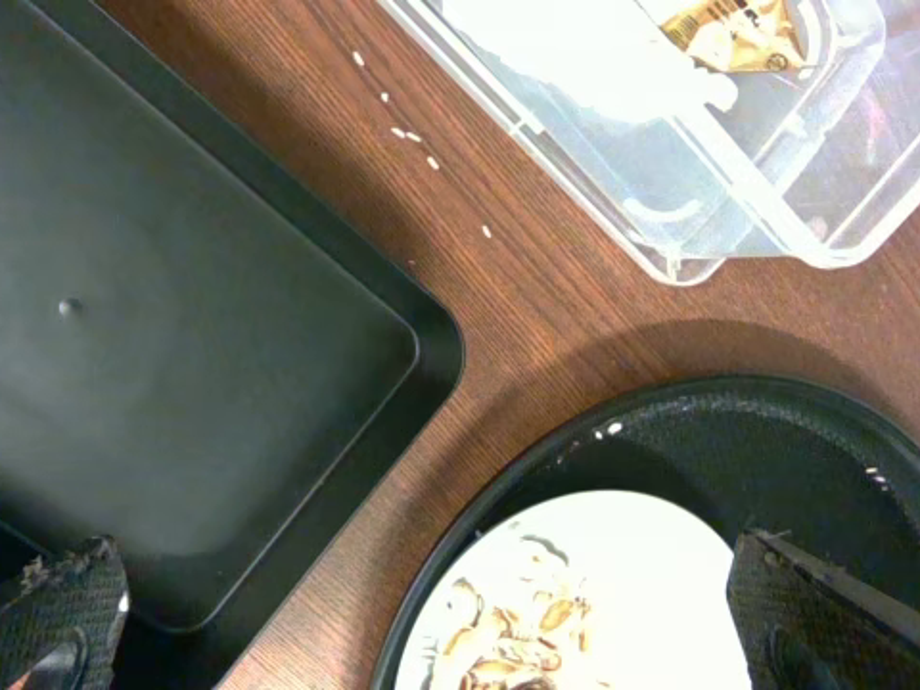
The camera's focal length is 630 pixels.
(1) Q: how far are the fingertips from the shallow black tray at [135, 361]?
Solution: Distance is 201 mm.
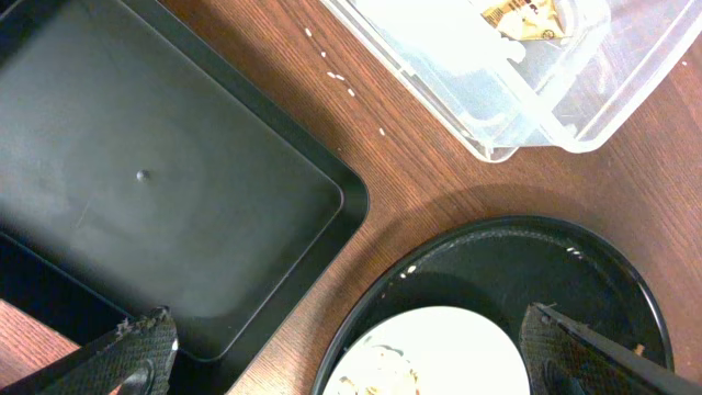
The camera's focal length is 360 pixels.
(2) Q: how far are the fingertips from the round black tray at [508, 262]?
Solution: Distance is 263 mm.
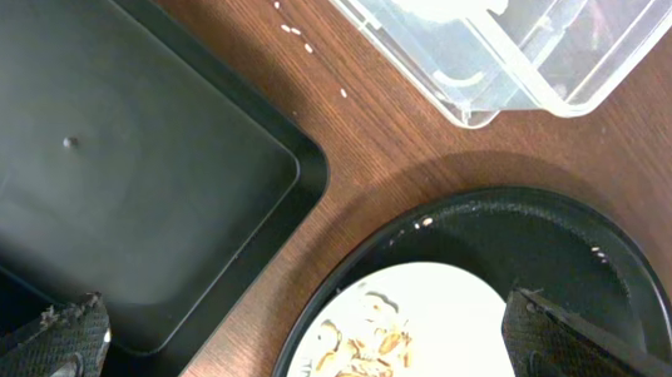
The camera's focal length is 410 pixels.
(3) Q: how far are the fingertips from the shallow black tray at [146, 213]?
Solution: Distance is 193 mm.
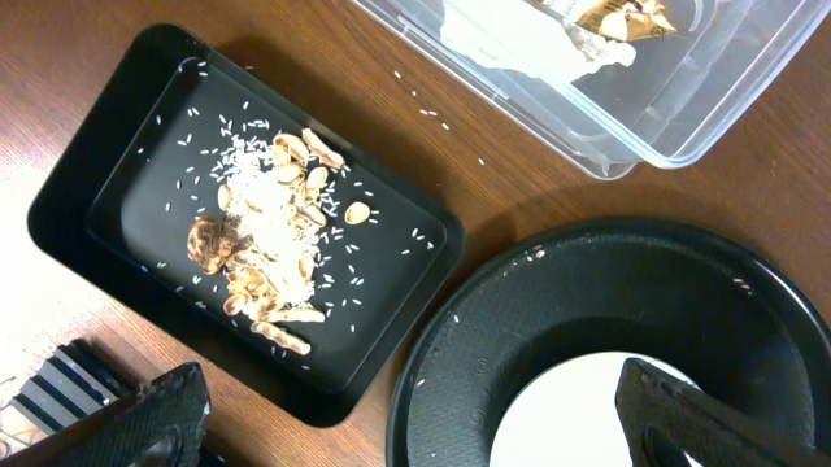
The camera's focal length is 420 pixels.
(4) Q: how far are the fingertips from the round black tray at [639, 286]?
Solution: Distance is 299 mm.
